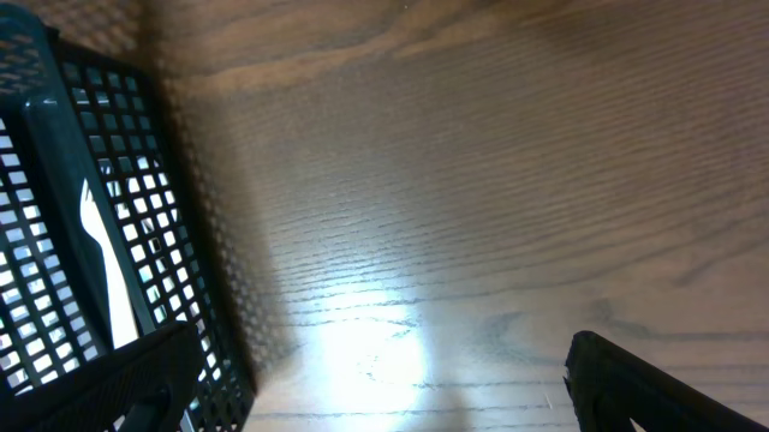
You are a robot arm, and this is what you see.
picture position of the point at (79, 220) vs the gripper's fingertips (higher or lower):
higher
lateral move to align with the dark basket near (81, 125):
left 15 cm
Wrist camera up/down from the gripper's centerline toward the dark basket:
up
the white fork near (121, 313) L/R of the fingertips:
left
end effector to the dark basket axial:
11 cm
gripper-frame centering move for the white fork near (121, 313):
left 20 cm, down 12 cm
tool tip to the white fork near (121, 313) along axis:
16 cm
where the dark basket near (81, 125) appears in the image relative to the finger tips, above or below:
above
